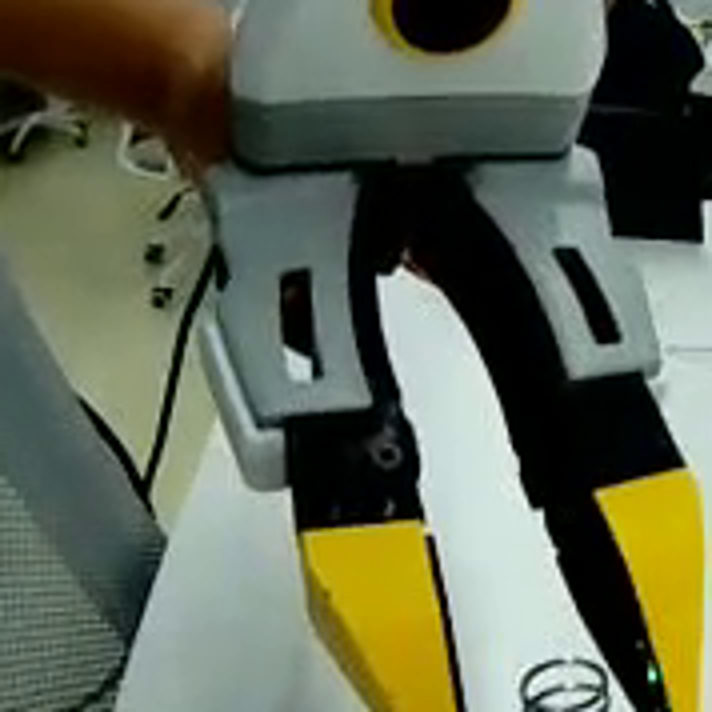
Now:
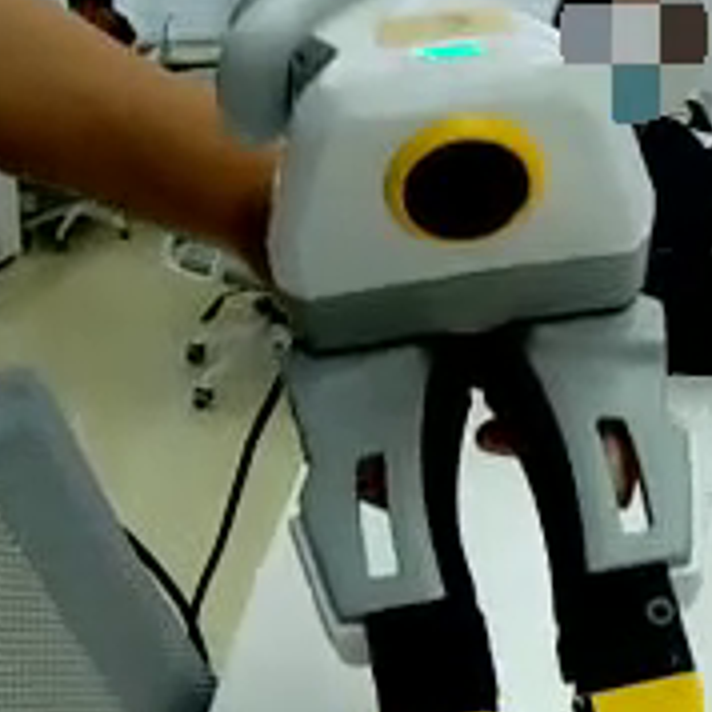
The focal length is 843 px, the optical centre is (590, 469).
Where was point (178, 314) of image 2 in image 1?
[135, 215]
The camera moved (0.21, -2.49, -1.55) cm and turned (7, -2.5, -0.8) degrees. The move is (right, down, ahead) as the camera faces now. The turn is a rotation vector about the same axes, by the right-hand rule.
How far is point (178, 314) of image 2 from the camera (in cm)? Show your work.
Match in image 1: (135, 215)
Lens distortion: too large to triangulate
Depth by eye ≈ 274.7 cm
